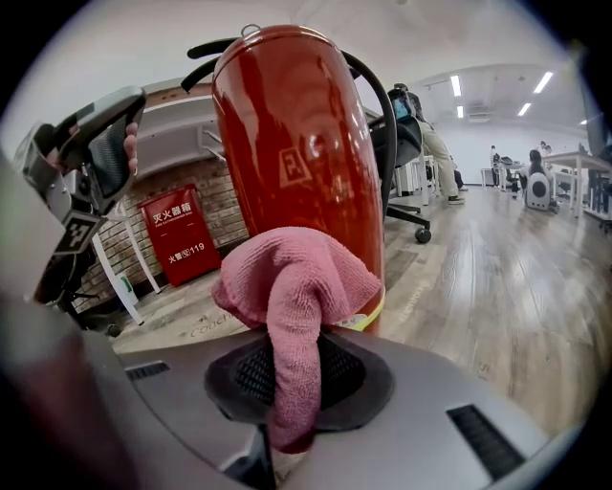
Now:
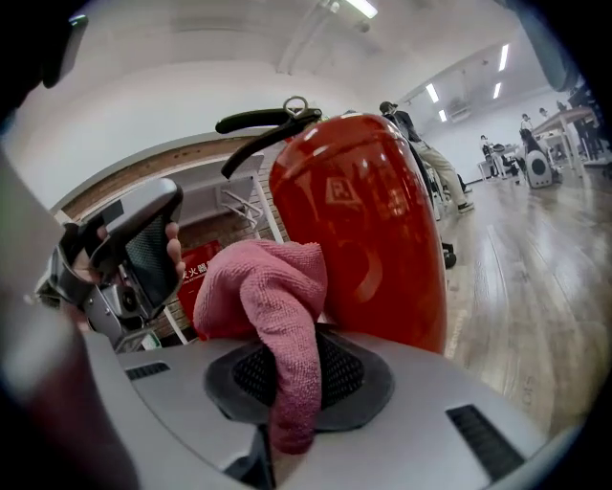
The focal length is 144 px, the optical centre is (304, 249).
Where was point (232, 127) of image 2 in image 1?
[202, 53]
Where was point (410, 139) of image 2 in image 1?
[417, 119]
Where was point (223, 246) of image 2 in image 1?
[201, 192]
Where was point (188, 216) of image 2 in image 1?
[169, 157]
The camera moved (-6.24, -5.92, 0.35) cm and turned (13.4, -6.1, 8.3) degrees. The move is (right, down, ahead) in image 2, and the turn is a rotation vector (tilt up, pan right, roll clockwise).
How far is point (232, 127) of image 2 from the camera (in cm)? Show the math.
Same point in image 1: (202, 53)
Lens distortion: too large to triangulate
Depth ≈ 11.6 cm
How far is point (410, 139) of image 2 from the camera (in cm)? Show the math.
Same point in image 1: (417, 119)
Lens distortion: too large to triangulate
Depth ≈ 108.9 cm
